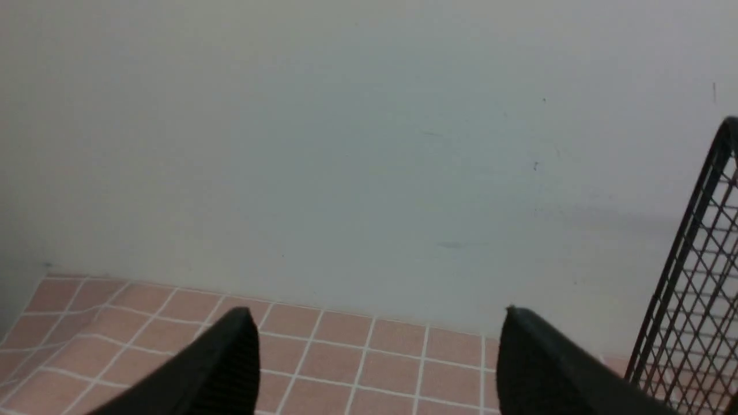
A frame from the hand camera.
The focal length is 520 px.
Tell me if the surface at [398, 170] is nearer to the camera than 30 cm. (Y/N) N.
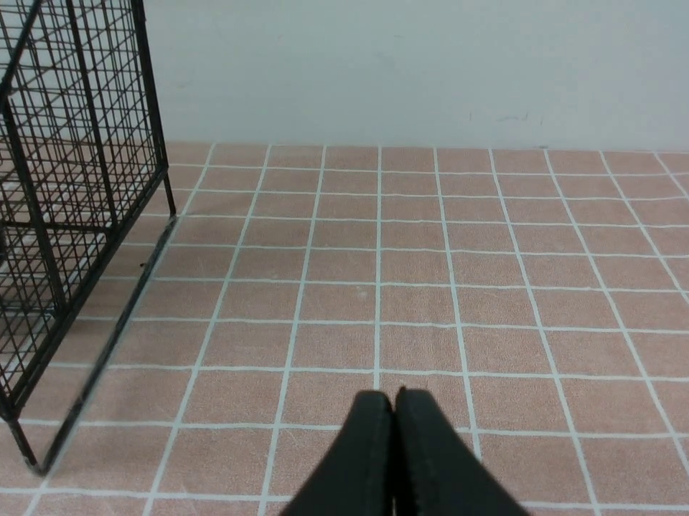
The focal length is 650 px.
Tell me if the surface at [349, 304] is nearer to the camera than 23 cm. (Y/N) N.
